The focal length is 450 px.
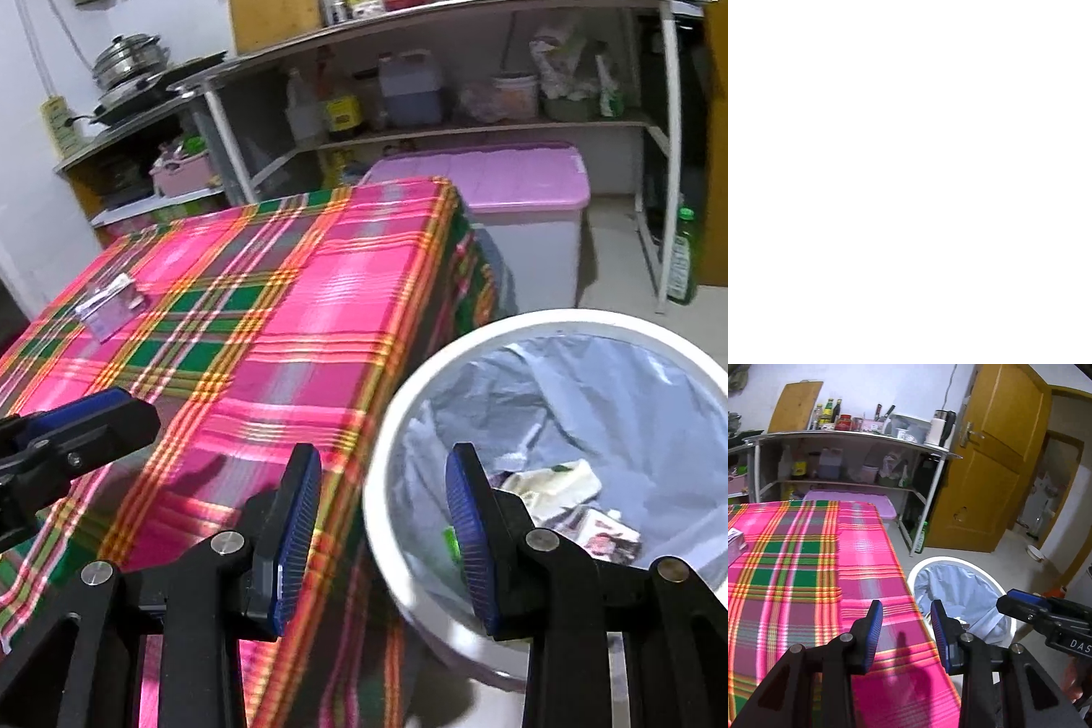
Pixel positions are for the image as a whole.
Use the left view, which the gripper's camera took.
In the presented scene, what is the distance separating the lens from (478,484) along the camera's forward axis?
101mm

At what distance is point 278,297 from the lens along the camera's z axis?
1.228 feet

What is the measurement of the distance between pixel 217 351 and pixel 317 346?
0.299ft

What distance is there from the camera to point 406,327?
0.313 metres

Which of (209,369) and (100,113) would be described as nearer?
(209,369)

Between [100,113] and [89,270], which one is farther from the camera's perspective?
[100,113]

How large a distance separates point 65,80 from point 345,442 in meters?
1.715

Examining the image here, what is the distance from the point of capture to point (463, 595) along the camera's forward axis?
239 millimetres

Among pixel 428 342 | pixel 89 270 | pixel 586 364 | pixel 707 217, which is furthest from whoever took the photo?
pixel 707 217

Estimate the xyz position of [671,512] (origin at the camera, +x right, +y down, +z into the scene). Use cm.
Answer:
(21.5, 10.8, 24.7)

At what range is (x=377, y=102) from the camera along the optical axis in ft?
3.596

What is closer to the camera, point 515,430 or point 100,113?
point 515,430

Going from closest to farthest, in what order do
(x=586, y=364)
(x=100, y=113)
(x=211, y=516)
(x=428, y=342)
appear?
(x=211, y=516), (x=586, y=364), (x=428, y=342), (x=100, y=113)

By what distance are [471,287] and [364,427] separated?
11.42 inches

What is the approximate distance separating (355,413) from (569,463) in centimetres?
19.9

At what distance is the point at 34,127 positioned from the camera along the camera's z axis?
1.032 metres

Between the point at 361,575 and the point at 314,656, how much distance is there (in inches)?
2.45

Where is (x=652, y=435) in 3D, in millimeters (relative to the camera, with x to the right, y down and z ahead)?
(214, 56, 279)

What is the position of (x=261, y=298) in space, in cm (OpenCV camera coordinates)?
(-9.0, -5.8, 38.3)

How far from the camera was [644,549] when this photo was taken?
0.827 ft

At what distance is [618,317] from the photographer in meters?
0.282

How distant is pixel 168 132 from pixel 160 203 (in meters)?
0.230

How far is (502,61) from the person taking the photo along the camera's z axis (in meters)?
0.988
